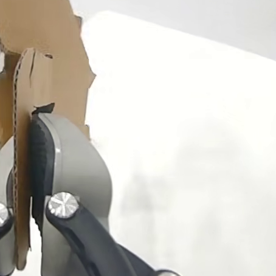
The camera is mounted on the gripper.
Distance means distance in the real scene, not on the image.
> How far is the point at 207,136 to the point at 194,23? Answer in a sentence.
Measured in 3D, the distance from the point at 207,136 to the point at 194,23 is 151.7cm.
> How far is the point at 157,9 to the point at 202,61? Answer in a sentence.
Measured in 3D, the distance from the point at 157,9 to the point at 202,61 is 164.0cm.
> How far is the point at 162,158 to the point at 5,187? Answer in a sentence.
Measured in 3D, the distance from the point at 162,158 to the point at 5,187 is 35.4cm.
> which is deeper the point at 202,61 or the point at 5,187
Answer in a sentence.
Between the point at 202,61 and the point at 5,187, the one lying at greater depth is the point at 202,61.
